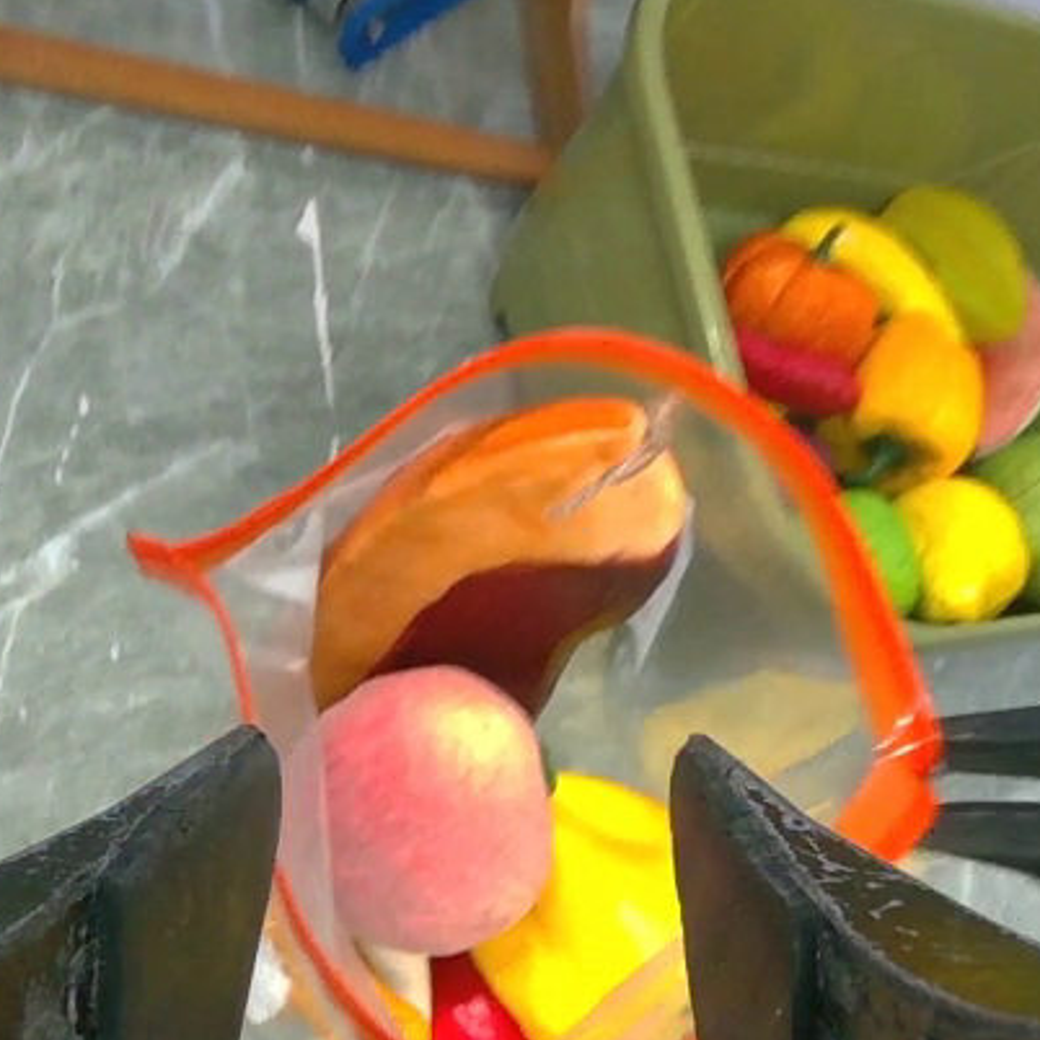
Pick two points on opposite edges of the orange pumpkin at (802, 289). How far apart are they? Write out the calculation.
Physical span ≈ 4.5 cm
Edges: (785, 343), (815, 252)
Apparent span = sqrt((815 - 785)^2 + (343 - 252)^2) = 96 px
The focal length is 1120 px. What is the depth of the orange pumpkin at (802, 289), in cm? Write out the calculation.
Depth = focal length * physical span / apparent span = 1120 * 4.5 / 96 = 52.5 cm
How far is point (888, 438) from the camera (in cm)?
53.0
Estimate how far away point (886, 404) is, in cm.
51.9
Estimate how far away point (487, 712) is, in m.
0.275
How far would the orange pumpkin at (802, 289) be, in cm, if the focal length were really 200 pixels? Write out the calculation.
Depth = focal length * physical span / apparent span = 200 * 4.5 / 96 = 9.4 cm
